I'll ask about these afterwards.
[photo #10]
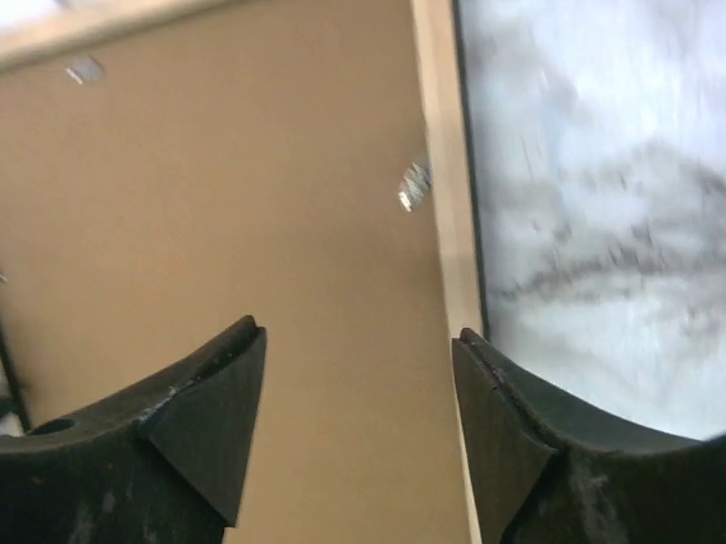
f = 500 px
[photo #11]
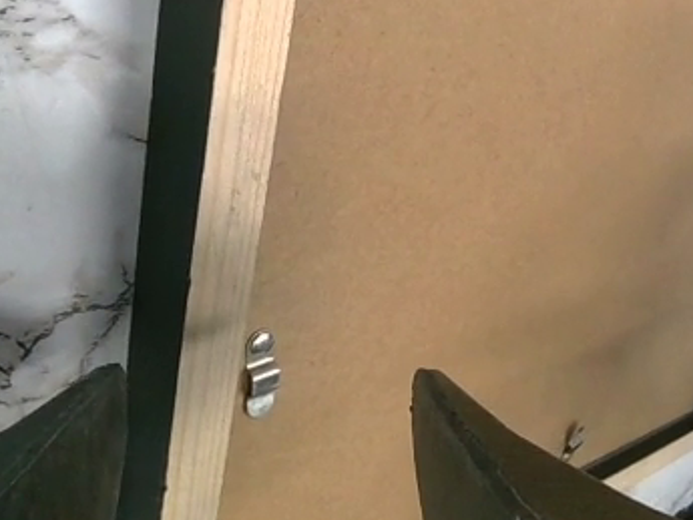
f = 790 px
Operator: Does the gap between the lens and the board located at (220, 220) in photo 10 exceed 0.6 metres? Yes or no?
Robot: no
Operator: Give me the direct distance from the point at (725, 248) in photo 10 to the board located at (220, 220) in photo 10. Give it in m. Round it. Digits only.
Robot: 0.23
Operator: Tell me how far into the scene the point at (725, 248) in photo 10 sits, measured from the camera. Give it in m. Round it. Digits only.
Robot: 0.19
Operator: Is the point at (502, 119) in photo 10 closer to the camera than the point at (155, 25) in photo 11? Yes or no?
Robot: no
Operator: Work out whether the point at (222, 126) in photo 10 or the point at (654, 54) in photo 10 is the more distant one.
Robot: point at (222, 126) in photo 10
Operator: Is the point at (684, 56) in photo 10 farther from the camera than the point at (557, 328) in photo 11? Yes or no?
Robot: no
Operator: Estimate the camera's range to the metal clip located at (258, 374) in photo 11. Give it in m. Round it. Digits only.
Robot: 0.18
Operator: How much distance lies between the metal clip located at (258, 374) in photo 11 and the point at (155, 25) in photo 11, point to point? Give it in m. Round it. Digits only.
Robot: 0.08
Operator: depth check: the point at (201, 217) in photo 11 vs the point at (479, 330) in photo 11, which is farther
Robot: point at (479, 330) in photo 11
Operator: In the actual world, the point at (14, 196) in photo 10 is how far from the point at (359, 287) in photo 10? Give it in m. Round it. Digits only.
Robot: 0.23
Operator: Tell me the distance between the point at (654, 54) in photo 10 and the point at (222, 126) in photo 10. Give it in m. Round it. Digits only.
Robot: 0.19
